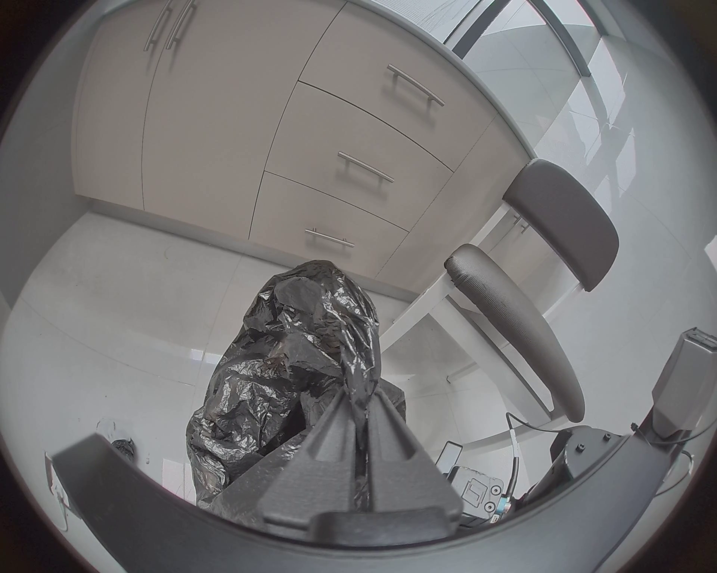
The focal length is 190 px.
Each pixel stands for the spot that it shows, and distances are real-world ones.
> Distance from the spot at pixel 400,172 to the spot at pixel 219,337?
62.5 centimetres
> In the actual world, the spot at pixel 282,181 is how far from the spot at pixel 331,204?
14.1 centimetres
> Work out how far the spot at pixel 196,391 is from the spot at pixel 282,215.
48.5 centimetres
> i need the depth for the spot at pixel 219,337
41.2 centimetres
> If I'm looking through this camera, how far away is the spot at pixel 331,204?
49.5 centimetres
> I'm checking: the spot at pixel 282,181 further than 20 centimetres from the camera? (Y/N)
Y
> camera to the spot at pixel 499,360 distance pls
24.8 centimetres
